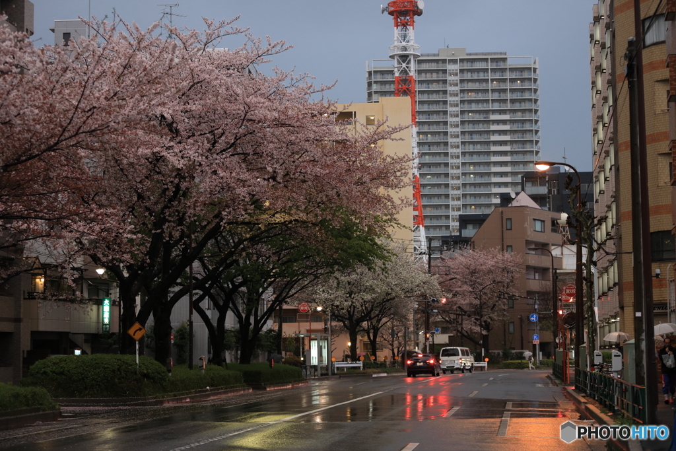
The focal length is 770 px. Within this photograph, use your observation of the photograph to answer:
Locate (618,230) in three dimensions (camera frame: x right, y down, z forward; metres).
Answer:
(15.24, 0.25, 41.84)

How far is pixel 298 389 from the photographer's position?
3647cm

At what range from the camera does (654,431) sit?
12.5m

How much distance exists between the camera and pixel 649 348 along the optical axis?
14.5 meters

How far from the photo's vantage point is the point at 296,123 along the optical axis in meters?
25.3

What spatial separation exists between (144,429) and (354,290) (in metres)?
42.6

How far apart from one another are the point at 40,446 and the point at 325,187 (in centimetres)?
1522

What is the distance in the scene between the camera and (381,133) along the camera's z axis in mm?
29062

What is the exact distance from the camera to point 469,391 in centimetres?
2862

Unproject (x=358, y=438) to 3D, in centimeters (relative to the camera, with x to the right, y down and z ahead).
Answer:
(35, 376, 1359)

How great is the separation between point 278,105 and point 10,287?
18999 mm

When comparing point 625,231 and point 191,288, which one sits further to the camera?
point 625,231

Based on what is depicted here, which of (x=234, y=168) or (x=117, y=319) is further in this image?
(x=117, y=319)

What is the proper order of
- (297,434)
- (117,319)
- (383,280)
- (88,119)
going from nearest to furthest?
1. (297,434)
2. (88,119)
3. (117,319)
4. (383,280)

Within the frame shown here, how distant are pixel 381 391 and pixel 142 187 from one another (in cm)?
1147

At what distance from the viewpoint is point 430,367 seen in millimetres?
52188

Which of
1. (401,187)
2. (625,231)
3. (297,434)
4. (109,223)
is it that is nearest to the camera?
(297,434)

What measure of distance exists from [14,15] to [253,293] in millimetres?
16906

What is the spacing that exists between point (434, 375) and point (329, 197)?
28.7m

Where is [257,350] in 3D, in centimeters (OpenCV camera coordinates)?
(-648, 1006, 6181)

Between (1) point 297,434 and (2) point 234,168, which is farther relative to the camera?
(2) point 234,168

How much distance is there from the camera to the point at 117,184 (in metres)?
24.8

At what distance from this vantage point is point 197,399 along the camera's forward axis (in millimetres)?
29094
